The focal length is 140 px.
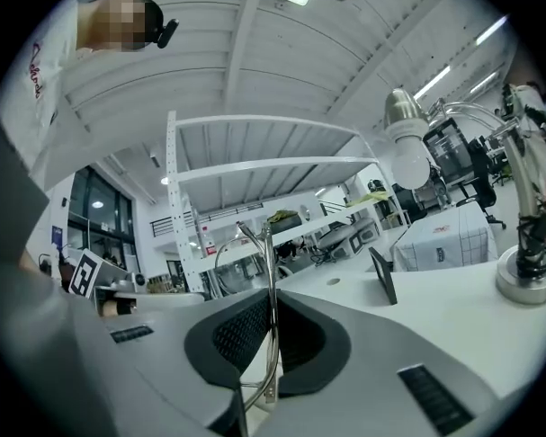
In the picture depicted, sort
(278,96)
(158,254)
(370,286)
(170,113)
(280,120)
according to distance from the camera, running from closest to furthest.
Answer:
1. (370,286)
2. (170,113)
3. (280,120)
4. (278,96)
5. (158,254)

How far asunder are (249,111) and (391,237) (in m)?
2.405

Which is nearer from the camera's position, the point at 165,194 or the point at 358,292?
the point at 358,292

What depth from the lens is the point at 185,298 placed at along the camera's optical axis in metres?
0.116

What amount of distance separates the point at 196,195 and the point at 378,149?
561.4 centimetres

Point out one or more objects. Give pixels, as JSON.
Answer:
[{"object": "chrome desk lamp", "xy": [526, 215]}, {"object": "glasses", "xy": [272, 276]}]

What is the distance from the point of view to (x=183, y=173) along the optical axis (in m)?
0.557

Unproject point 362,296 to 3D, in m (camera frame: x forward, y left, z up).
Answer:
(0.310, -0.254, -0.220)

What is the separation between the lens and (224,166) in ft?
2.088

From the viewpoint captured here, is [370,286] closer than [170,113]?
Yes

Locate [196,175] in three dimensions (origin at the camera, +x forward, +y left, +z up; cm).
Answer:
(57.6, 36.0, 20.2)

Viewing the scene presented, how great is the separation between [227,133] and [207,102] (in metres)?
1.064

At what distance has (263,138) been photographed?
107.4 centimetres

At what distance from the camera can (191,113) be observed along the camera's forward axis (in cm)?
133.5

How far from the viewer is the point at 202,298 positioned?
0.125 m

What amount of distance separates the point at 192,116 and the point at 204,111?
0.175m

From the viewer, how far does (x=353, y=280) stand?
16.69 inches

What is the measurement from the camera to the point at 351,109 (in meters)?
2.096
